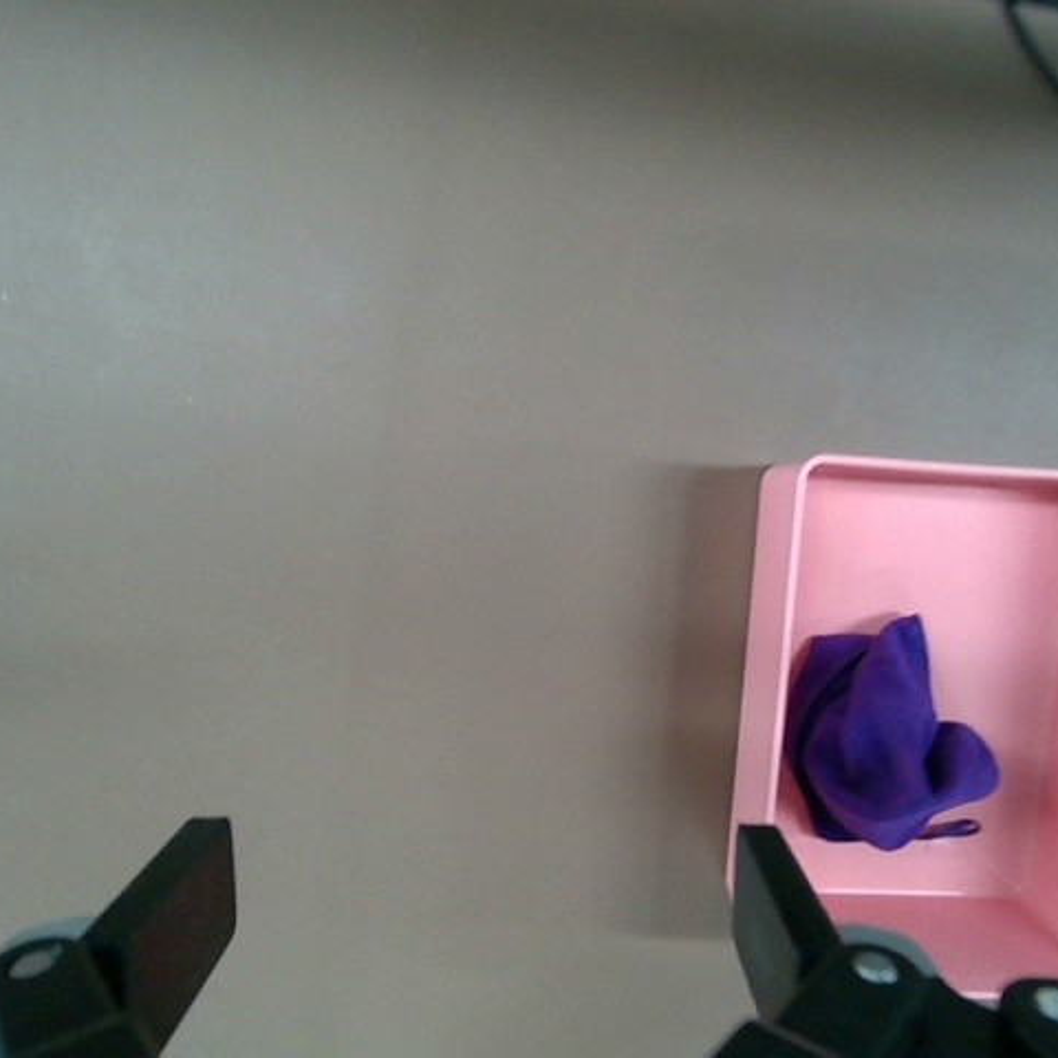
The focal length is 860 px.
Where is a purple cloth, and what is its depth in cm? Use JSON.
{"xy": [880, 739], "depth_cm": 51.1}
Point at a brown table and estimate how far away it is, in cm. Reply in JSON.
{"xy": [283, 441], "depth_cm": 55.1}
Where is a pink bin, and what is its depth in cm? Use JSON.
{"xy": [776, 664], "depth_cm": 49.6}
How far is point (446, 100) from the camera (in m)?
0.533
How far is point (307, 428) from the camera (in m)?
0.551
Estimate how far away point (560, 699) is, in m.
0.580
